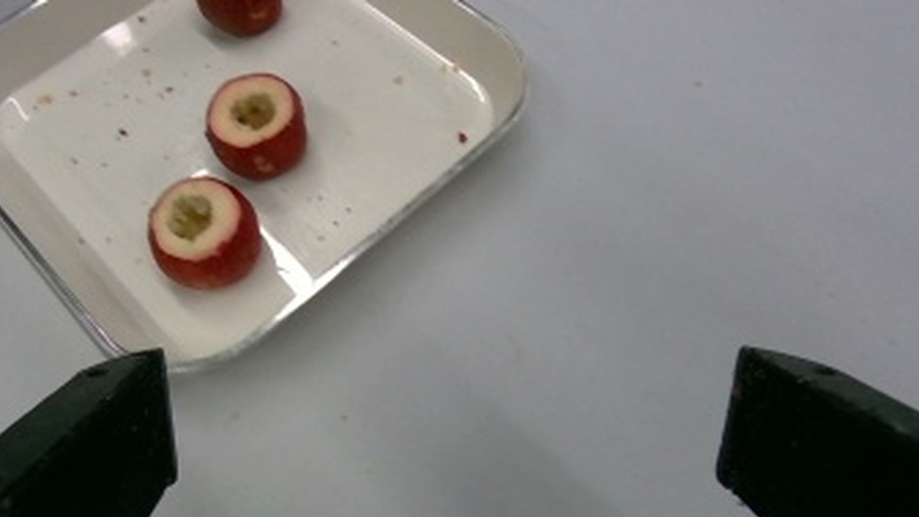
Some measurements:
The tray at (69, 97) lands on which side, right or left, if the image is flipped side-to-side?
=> Right.
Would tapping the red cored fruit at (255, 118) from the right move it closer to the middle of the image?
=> No.
